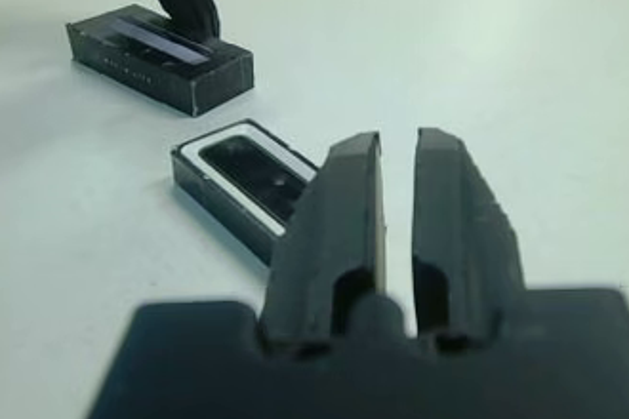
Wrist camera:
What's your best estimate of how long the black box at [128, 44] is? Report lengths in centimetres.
About 12.5 centimetres.
